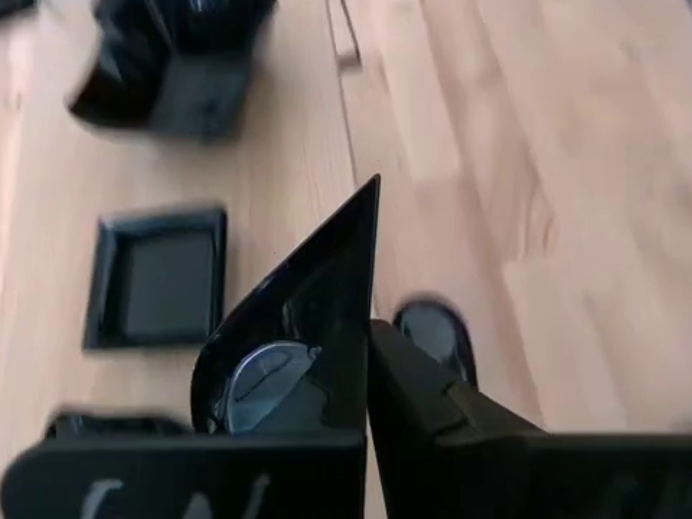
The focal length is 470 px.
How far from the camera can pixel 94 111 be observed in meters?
0.220

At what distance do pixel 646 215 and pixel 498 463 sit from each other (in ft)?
1.157

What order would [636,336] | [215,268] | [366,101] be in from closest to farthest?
[215,268] < [636,336] < [366,101]

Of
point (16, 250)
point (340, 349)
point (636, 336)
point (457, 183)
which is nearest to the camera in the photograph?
point (340, 349)

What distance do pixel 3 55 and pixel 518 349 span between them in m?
0.640

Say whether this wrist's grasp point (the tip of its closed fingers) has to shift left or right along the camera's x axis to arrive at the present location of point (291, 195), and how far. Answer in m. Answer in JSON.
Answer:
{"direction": "left", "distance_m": 0.031}

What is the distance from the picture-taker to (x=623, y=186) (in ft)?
1.122

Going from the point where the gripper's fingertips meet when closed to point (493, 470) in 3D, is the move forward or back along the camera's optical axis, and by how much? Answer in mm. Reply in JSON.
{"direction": "back", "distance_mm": 66}

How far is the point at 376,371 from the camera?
0.280 feet

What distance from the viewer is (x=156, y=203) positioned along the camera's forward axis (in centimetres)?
23.4

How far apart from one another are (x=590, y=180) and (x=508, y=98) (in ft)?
0.308

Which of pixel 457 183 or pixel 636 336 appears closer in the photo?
pixel 636 336

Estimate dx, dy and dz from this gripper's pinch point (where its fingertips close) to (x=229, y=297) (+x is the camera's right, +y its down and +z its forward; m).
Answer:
(-0.057, -0.003, 0.098)

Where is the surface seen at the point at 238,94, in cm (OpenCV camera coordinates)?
(-4.8, -7.3, 20.6)

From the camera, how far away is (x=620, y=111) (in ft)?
1.185

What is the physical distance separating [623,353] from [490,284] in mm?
92

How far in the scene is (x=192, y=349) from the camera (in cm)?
20.1

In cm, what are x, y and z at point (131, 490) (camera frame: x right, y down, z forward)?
(-1.6, 1.7, 3.4)

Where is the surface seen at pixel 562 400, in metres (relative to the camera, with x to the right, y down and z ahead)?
(0.139, 0.090, 0.304)

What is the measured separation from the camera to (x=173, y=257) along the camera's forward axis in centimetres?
20.2

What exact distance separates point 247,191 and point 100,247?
0.237 feet

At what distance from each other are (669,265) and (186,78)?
1.073ft

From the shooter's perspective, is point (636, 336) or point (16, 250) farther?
point (636, 336)

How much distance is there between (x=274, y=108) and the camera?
23.9 cm

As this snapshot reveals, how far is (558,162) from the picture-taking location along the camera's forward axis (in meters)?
0.358

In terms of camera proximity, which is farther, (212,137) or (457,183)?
(457,183)

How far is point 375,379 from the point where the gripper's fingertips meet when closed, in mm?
24
